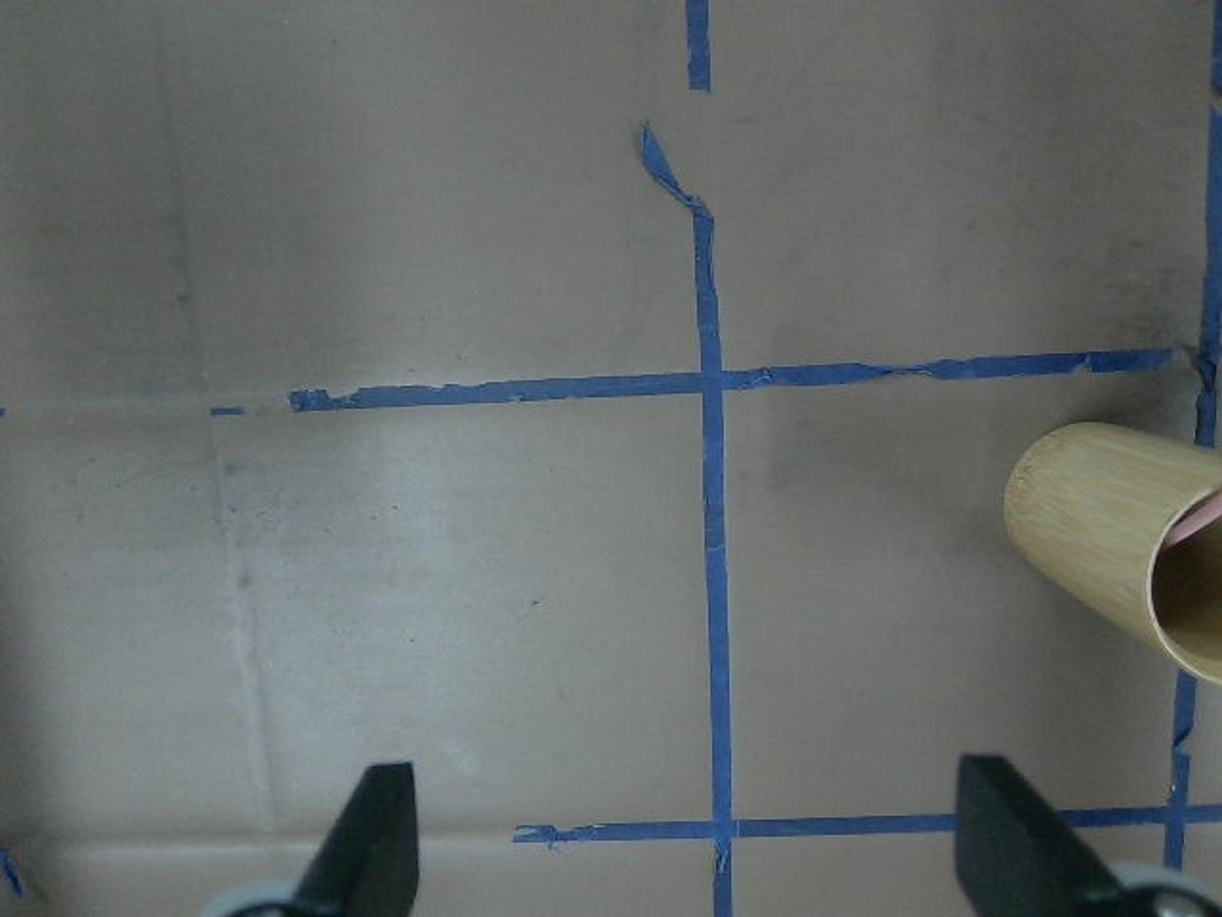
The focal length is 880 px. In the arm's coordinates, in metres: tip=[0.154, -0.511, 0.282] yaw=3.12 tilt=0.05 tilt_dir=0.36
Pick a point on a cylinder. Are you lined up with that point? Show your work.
Cylinder: at (1129, 566)
Spot straight below the gripper: (666, 512)
Offset right in the image: about 0.167 m
Offset up in the image: about -0.001 m
Image right, in the arm's axes = (cos(yaw), sin(yaw)) = (cos(3.12), sin(3.12)) = (-1.000, 0.022)
Image up, in the arm's axes = (-sin(yaw), cos(yaw)) = (-0.022, -1.000)
Move = offset right * image right + offset up * image up = 0.167 * (-1.000, 0.022) + (-0.001) * (-0.022, -1.000) = (-0.167, 0.005) m
Goal = tip + move = (0.154, -0.511) + (-0.167, 0.005) = (-0.013, -0.506) m
Length of the move = sqrt((-0.167)^2 + 0.005^2) = 0.167 m
Lined up (within 0.02 m)? 0.167 >= 0.02, so no
